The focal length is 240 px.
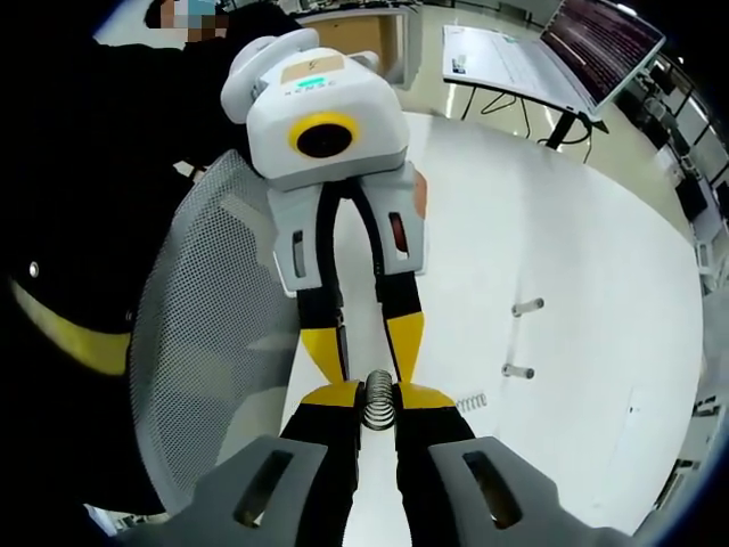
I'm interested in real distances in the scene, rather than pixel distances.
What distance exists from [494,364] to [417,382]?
0.320 ft

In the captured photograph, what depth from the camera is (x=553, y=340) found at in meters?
0.25

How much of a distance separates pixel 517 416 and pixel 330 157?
13.06 inches

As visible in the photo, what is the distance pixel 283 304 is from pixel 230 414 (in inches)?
6.41

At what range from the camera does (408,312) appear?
0.13 m

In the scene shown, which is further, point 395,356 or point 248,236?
point 248,236

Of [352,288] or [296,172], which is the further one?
[352,288]

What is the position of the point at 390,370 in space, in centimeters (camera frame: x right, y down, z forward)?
(1.8, 10.6, 26.4)

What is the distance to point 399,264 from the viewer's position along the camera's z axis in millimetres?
128

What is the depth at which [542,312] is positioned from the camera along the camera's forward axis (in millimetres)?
264

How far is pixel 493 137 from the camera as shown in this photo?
35.5 centimetres

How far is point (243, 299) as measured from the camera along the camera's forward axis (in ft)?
0.81

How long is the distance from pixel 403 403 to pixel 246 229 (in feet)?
0.76

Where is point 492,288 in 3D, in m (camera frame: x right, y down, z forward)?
(0.150, 0.013, 0.280)

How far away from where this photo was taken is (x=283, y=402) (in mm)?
297

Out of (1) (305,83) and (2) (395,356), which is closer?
(1) (305,83)

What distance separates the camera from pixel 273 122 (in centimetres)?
7.0

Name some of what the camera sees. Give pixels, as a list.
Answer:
- monitor [598,39]
